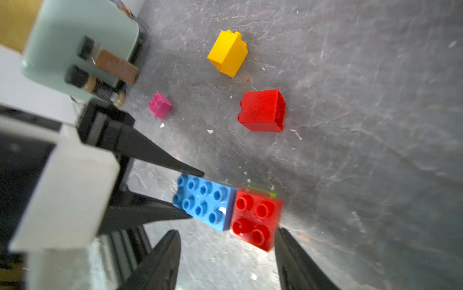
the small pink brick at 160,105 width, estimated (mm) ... 33
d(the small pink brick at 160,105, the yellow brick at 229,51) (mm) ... 150
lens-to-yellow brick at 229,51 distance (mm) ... 204
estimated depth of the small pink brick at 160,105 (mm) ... 283
